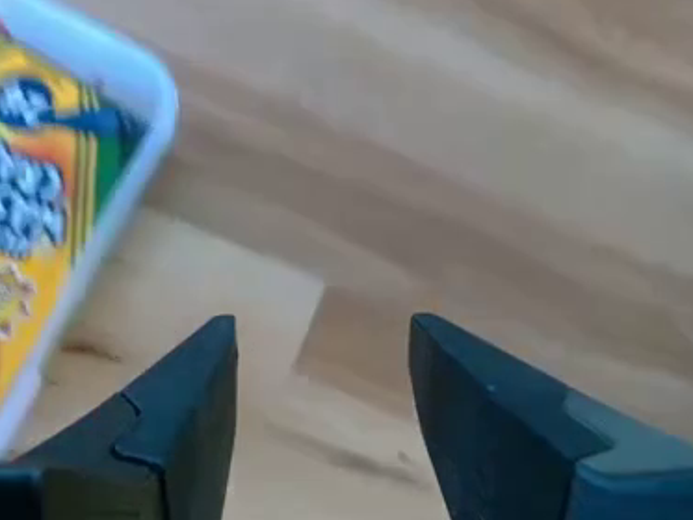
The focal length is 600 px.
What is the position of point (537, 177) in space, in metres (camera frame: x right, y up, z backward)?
(0.068, 0.030, -0.227)

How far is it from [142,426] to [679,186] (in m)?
0.230

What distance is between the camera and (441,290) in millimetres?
219

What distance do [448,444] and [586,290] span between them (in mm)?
156

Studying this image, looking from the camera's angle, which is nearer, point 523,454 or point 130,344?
point 523,454

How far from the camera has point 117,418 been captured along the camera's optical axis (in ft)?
0.215

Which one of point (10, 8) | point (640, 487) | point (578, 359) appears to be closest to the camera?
point (640, 487)

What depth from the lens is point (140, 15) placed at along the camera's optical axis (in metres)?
0.200

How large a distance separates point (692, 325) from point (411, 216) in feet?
0.366

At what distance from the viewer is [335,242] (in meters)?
0.212

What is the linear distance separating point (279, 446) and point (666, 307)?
14.9 cm

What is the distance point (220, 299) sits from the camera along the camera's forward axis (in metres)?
0.204

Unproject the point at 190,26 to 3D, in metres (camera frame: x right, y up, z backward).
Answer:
(-0.055, 0.082, -0.204)

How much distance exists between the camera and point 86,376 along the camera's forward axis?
0.195 meters

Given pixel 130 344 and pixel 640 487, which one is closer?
pixel 640 487

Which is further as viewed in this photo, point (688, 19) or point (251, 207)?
point (688, 19)

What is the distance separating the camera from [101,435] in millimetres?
62

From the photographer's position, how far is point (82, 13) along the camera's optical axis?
0.196m

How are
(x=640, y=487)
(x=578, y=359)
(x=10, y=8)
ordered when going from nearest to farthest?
1. (x=640, y=487)
2. (x=10, y=8)
3. (x=578, y=359)

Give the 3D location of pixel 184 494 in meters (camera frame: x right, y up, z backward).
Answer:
(-0.018, -0.026, -0.067)

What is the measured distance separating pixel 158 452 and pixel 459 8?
8.13 inches

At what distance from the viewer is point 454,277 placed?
22.0 cm

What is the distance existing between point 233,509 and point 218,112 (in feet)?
0.446
